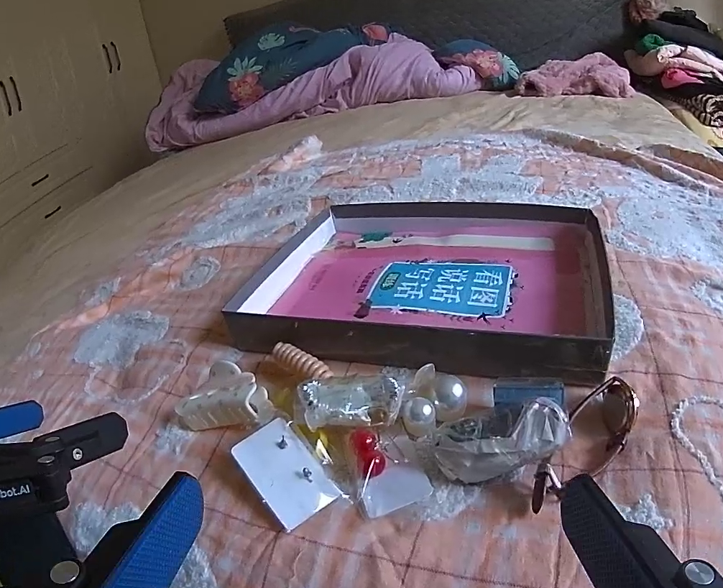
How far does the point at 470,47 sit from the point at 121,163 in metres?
2.108

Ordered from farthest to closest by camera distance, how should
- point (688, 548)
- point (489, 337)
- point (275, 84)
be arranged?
1. point (275, 84)
2. point (489, 337)
3. point (688, 548)

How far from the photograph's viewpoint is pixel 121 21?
2.168 metres

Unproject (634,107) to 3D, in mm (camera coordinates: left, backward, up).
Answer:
(-797, -1056, 592)

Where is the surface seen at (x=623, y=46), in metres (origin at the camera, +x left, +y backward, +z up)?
(-1.158, -1.533, 1.193)

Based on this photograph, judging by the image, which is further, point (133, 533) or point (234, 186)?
point (234, 186)

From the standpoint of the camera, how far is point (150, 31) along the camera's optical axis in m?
2.398

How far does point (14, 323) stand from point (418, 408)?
72.7cm

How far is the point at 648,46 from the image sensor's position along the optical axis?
126.7 cm

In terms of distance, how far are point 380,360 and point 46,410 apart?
352 mm

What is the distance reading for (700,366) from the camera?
0.245 m

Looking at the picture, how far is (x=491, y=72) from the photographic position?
143.0 cm

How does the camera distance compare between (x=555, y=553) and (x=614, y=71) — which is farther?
(x=614, y=71)

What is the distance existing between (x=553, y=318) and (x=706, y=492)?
0.184 meters

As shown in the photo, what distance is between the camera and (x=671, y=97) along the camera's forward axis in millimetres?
1238

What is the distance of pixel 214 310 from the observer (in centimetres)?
44.3

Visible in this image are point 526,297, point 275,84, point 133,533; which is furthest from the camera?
point 275,84

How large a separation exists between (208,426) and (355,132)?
3.267 ft

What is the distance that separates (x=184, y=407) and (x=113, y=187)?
1.451 m

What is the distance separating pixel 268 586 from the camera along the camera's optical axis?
201 mm

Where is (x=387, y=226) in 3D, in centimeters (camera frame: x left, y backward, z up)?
(-3.0, -51.2, 7.9)

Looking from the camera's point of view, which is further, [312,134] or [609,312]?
[312,134]

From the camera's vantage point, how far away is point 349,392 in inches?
10.68
